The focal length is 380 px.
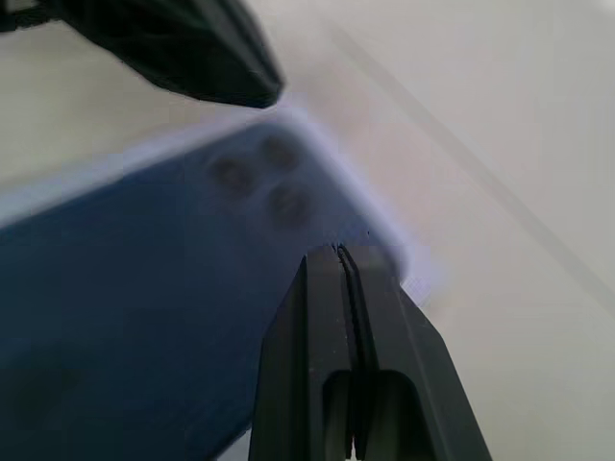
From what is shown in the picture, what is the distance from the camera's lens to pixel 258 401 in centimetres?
5.8

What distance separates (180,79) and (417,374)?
9.3 cm

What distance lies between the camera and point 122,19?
0.292 ft

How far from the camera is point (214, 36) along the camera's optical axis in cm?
8.9

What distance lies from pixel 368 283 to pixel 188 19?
0.233ft

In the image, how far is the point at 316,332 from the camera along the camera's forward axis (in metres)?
0.062

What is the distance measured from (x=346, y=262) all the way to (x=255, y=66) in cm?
5.7

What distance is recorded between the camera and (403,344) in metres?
0.061

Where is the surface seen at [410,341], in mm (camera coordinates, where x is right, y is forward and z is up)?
(18, 62, -18)

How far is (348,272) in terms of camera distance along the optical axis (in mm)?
76

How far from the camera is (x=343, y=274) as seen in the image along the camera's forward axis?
7.7cm

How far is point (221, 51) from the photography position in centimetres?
9.2

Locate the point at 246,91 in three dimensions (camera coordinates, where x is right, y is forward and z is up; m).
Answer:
(-0.015, 0.104, 0.038)

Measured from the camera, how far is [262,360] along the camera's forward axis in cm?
6.3

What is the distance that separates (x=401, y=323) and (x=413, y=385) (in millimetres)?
11

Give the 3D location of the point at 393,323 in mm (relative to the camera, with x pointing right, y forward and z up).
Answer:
(15, 64, -16)

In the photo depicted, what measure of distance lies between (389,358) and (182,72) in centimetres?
8.8
